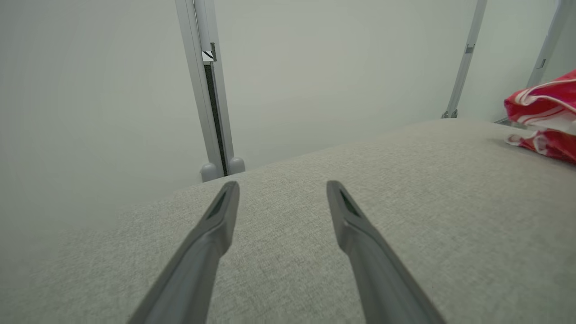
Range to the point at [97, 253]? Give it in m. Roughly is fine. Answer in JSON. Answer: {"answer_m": 0.16}
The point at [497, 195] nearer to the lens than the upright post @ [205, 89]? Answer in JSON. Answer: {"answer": true}
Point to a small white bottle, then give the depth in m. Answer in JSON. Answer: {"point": null, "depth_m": null}
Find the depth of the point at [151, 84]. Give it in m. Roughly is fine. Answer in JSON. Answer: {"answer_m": 0.42}
